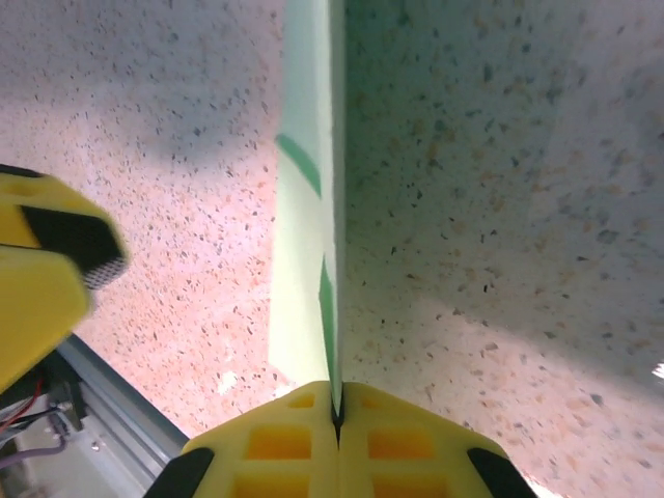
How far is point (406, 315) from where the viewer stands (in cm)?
12.5

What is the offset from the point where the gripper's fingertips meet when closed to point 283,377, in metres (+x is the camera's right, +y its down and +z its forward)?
(-0.023, 0.018, 0.081)

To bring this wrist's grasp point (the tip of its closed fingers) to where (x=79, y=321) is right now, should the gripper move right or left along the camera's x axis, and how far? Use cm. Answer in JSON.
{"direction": "left", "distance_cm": 5.5}

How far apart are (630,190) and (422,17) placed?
6.1 centimetres

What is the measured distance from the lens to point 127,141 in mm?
204

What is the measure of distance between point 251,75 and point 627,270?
0.404 feet

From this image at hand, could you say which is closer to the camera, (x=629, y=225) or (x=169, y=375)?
(x=629, y=225)

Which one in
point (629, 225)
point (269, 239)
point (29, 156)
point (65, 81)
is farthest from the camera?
point (29, 156)

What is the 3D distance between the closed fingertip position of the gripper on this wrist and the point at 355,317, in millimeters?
47

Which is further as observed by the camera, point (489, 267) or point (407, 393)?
point (407, 393)

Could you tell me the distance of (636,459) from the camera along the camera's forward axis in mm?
94

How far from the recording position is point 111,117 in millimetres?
208

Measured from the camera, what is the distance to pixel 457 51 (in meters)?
0.095

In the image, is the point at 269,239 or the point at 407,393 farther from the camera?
the point at 269,239

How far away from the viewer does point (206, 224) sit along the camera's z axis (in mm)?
179

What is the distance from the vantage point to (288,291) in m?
0.156

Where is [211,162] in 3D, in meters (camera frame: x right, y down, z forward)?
(-0.050, -0.037, 0.165)

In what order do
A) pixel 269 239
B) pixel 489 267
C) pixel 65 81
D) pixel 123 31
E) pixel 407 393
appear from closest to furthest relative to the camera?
pixel 489 267
pixel 407 393
pixel 269 239
pixel 123 31
pixel 65 81

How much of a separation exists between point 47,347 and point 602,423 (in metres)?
0.126

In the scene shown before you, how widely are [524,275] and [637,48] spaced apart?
0.167 ft

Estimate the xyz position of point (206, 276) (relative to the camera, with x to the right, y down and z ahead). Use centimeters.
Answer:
(-5.9, 1.1, 19.1)

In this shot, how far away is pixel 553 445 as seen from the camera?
106 millimetres

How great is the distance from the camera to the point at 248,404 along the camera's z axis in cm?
19.7

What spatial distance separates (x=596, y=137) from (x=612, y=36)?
0.061 ft

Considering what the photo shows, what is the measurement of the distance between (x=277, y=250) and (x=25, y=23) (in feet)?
0.765

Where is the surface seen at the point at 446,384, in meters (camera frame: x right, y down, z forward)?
(0.034, 0.040, 0.122)

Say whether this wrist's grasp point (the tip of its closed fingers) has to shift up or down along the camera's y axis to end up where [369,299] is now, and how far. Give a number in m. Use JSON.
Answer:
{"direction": "up", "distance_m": 0.020}
